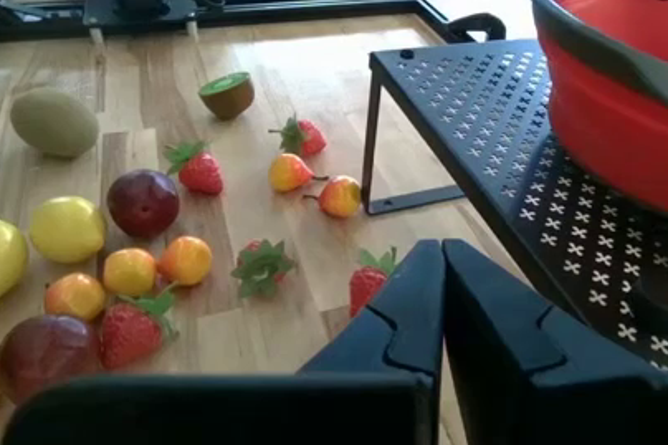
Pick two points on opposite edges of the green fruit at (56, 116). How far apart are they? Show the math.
True size: about 4.9 cm
Opposite edges: (41, 149), (68, 94)
Apparent size = sqrt((68 - 41)^2 + (149 - 94)^2) = 61 px
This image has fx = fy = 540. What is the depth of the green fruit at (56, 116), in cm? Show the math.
Distance from the camera = focal length * true size / apparent size = 540 * 4.9 / 61 = 43.4 cm
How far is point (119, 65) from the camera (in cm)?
58.7
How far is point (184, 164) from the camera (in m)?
0.426
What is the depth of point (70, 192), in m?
0.417
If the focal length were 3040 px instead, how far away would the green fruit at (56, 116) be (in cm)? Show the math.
Distance from the camera = focal length * true size / apparent size = 3040 * 4.9 / 61 = 244.2 cm
